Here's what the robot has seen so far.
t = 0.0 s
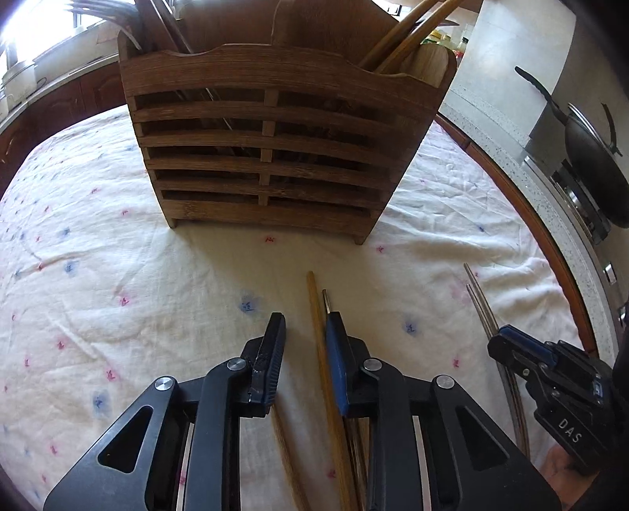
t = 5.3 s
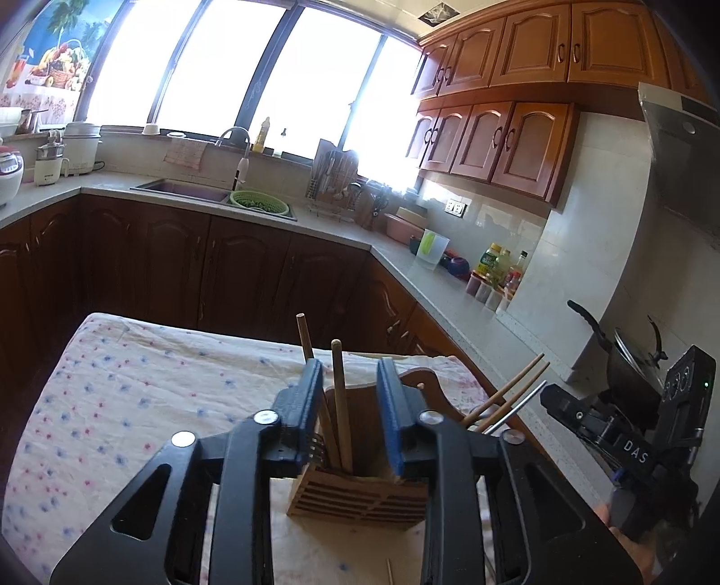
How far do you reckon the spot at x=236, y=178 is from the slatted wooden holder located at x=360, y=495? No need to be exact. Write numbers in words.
one thousand four hundred ninety-one millimetres
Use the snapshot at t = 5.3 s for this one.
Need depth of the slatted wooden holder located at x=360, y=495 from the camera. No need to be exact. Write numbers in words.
one hundred eighty-five millimetres
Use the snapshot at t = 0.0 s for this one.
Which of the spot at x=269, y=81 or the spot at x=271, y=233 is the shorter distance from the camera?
the spot at x=269, y=81
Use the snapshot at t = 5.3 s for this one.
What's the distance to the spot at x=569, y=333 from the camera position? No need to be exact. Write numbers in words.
six hundred twenty-six millimetres
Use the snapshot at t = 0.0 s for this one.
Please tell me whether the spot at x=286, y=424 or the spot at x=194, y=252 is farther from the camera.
the spot at x=194, y=252
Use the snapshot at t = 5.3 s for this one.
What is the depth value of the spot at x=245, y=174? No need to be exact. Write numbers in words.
one thousand three hundred forty-one millimetres
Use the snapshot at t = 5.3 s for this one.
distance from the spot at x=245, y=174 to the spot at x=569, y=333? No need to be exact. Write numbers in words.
one thousand six hundred two millimetres
